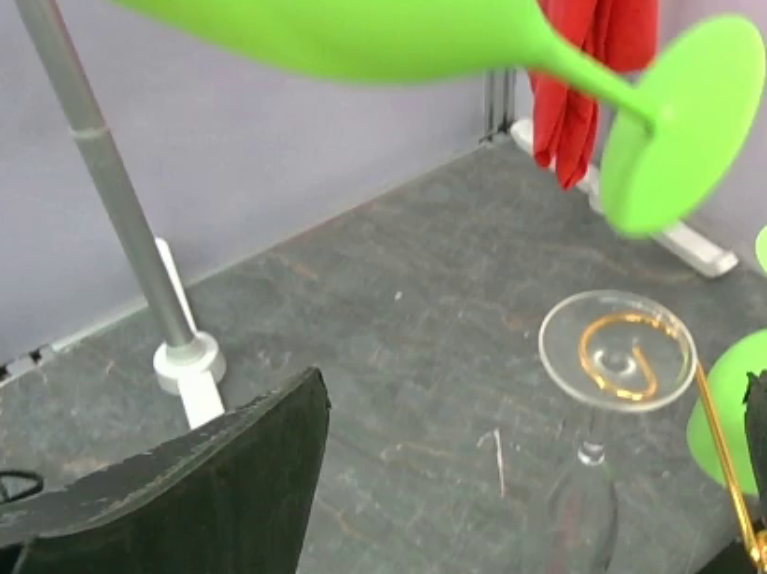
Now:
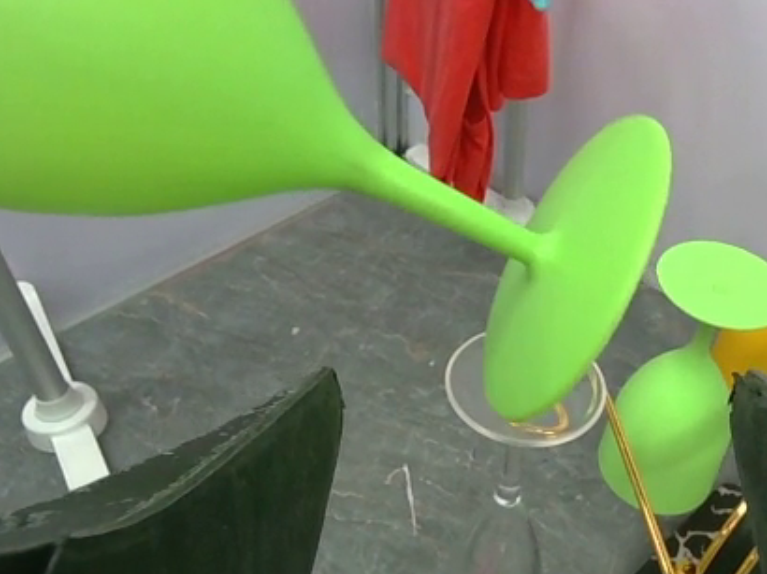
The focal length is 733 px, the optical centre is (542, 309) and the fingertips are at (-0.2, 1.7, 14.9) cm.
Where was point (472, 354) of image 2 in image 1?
[566, 315]
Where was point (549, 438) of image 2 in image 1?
[637, 403]
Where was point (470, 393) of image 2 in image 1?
[561, 353]
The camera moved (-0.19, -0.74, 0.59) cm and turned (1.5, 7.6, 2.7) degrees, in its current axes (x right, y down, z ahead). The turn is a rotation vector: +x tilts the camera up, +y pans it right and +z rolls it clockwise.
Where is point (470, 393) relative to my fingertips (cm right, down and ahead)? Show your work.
In image 1: (561, 353)
Lens distortion: small
With the camera's turn undone = (561, 353) rotated by (-1.5, -7.6, -2.7) degrees = (466, 374)
Shift in y = 374 − 393 = -19 px
Pixels from centre = 374 − 309 = 65 px
Depth = (focal length × move down − pixels from centre × move ahead) / shift = (733 × (-0.74) − 65 × 0.59) / (-19) = (-542.42 − 38.35) / (-19) = -580.77 / (-19) = 30.6 cm
Right of the camera = (x − centre x) × depth / focal length = (470 − 542) × 30.6 / 733 = -3.0 cm
Down from the camera = (y − centre y) × depth / focal length = (393 − 309) × 30.6 / 733 = 3.5 cm
From the fingertips = (right, down, depth) − fingertips = (-3.0, 3.5, 30.6) − (-0.2, 1.7, 14.9) = (-2.8, 1.8, 15.7) cm
Between the fingers? no
